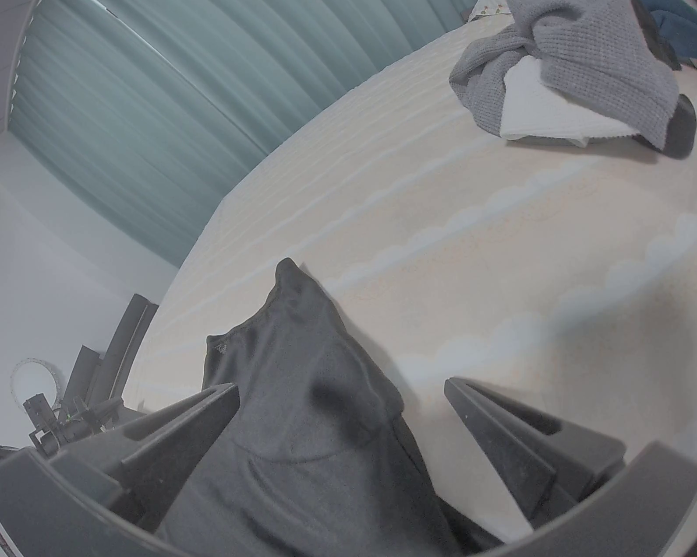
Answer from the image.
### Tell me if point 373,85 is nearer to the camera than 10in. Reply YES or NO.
NO

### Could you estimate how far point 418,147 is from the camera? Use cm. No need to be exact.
21cm

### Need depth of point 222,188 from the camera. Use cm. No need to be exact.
137cm

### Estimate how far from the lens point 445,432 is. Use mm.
83mm

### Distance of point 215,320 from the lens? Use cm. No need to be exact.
29cm

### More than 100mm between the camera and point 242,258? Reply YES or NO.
YES

